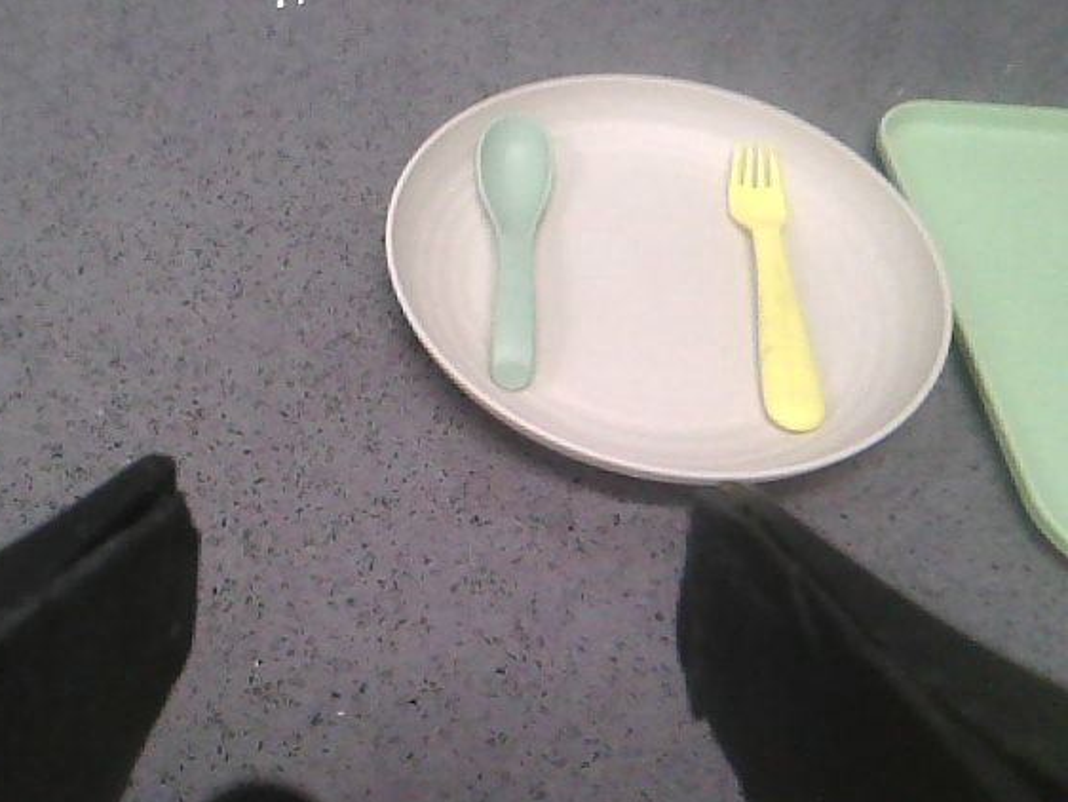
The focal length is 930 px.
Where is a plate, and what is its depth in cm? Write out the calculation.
Position in the image: (643, 390)
Edge pixels: (391, 206), (945, 354)
Span in the image = √((945 - 391)² + (354 - 206)²) = 573 px
Real span ≈ 21.9 cm
Distance from the camera = focal length · real span / span in the image = 930 · 21.9 / 573 = 35.5 cm
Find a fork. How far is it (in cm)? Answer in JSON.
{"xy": [791, 388], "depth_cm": 35.4}
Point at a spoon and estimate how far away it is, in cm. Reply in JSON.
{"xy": [512, 151], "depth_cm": 42.3}
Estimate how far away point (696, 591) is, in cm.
10.5
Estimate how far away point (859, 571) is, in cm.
8.7
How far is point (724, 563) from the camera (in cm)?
9.9
